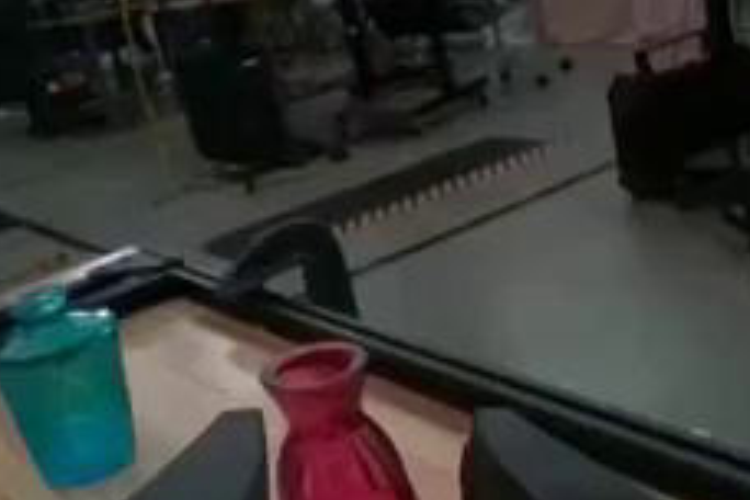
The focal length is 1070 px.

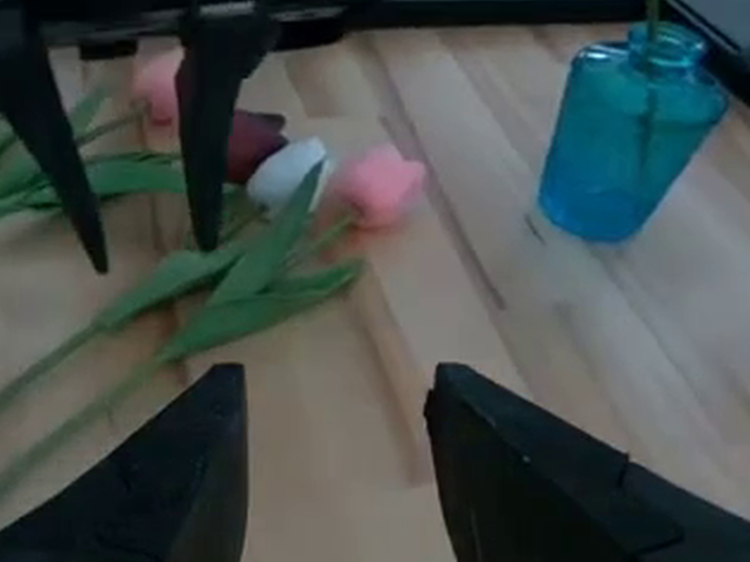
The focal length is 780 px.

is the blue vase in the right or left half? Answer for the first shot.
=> left
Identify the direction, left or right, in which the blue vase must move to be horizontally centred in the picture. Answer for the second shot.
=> left
